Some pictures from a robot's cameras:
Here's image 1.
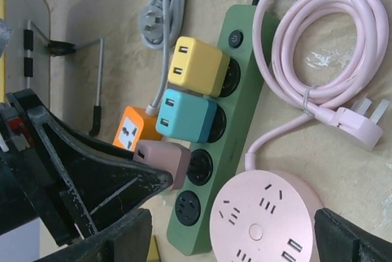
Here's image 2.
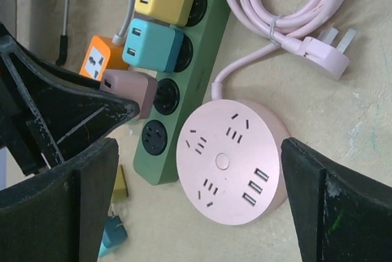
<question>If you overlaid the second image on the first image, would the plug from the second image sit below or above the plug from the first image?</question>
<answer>above</answer>
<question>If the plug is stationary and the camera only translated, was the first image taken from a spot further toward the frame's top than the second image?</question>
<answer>yes</answer>
